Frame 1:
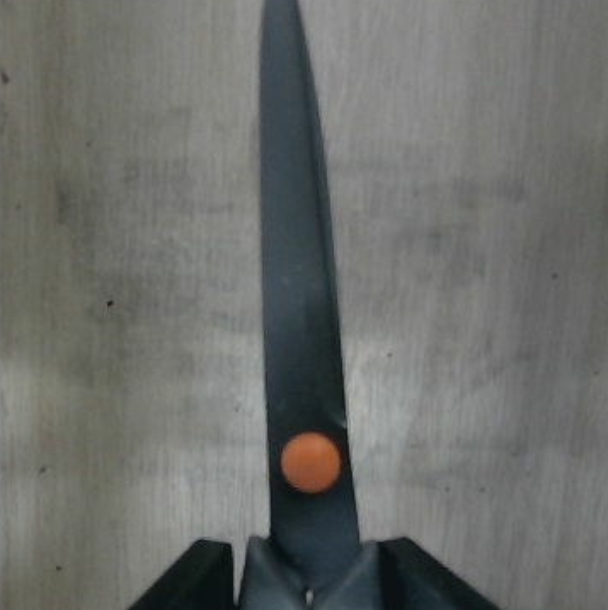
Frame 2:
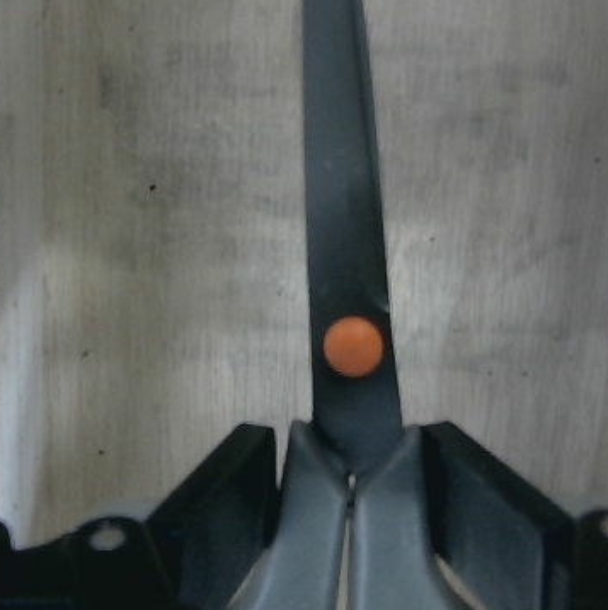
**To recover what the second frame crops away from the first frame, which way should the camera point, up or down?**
up

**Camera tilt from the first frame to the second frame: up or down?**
down

